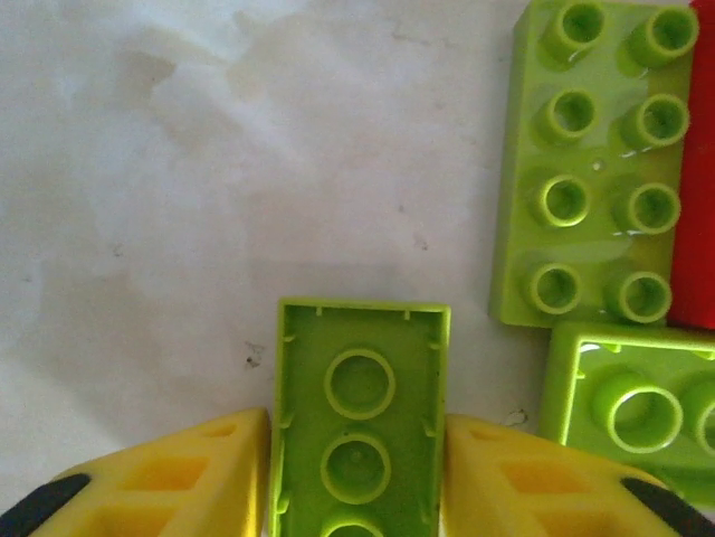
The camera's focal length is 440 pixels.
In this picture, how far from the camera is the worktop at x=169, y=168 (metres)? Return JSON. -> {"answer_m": 0.095}
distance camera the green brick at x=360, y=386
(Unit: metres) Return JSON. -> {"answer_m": 0.084}
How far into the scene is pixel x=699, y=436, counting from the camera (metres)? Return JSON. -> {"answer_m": 0.078}
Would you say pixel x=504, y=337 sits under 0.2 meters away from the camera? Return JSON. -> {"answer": true}
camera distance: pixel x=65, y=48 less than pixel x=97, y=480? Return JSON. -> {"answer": false}
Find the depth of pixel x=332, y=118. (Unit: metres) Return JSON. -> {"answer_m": 0.094}
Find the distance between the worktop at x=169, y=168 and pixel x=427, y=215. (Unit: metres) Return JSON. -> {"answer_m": 0.057}
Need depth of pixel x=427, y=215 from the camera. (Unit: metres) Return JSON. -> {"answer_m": 0.094}
